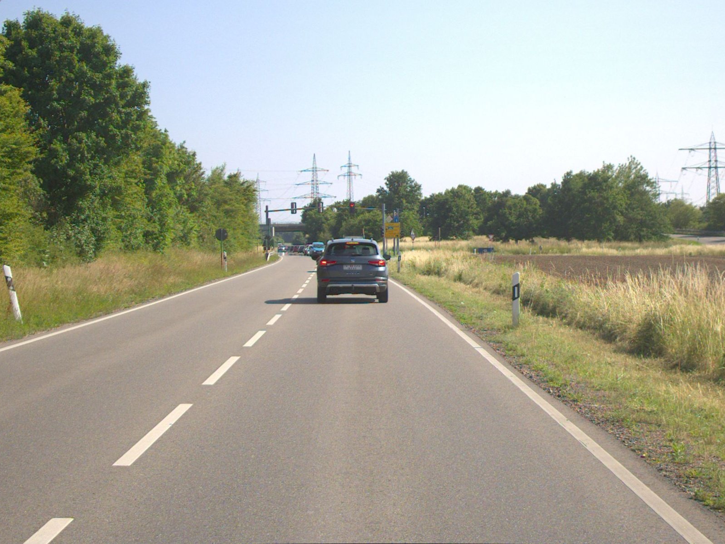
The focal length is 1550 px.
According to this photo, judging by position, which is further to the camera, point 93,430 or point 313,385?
point 313,385

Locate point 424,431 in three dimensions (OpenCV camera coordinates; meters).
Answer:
(0.50, 1.26, 12.35)

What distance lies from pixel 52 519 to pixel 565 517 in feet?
9.24

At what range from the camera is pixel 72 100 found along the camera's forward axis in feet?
169

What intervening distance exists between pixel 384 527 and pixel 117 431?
4.45 m

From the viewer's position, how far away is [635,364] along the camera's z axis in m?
20.0

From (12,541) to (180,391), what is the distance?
7725 mm

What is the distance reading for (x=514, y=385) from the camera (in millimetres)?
16447

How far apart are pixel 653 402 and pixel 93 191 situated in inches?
1538

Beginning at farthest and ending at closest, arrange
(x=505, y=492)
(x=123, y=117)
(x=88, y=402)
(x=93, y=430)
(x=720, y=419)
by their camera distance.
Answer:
(x=123, y=117) → (x=88, y=402) → (x=720, y=419) → (x=93, y=430) → (x=505, y=492)

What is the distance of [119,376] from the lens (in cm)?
1706

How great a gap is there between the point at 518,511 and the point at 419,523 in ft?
2.18

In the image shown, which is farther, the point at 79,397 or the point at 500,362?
the point at 500,362

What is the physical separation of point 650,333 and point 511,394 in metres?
8.18

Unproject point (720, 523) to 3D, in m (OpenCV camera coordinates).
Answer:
(1.96, 1.37, 8.47)

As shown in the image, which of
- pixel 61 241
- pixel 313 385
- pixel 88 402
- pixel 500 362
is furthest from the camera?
pixel 61 241

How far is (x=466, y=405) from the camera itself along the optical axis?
14283 millimetres

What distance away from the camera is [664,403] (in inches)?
585

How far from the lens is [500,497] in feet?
30.2

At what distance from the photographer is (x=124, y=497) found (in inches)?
358

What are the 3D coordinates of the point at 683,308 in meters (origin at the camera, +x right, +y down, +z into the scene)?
(4.66, 0.53, 22.48)

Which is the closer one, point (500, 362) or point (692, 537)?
point (692, 537)

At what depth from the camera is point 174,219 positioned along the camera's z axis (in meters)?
76.4
